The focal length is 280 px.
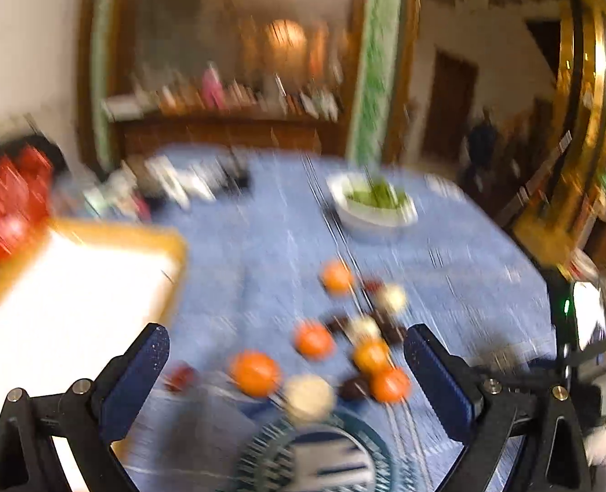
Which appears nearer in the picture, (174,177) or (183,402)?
(183,402)

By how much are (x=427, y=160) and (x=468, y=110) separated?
123.2 centimetres

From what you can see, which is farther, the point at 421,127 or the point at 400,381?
the point at 421,127

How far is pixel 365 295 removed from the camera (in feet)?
1.066

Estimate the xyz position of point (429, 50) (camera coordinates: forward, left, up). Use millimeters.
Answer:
(3259, -2033, 3042)

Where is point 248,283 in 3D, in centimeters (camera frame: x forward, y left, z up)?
(31.5, 6.3, -4.3)

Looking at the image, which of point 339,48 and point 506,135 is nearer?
point 339,48

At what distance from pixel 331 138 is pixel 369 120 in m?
0.282

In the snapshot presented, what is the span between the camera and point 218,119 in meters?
1.124

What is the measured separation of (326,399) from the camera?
0.590ft

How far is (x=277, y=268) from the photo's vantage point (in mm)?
344

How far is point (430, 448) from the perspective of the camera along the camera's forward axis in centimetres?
16.7

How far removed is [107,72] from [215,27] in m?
0.600

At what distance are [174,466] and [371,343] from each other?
19.3cm

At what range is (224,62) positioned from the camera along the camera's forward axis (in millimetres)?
1154

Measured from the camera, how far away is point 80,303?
23.7 centimetres

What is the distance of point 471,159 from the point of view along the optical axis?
2.775 m
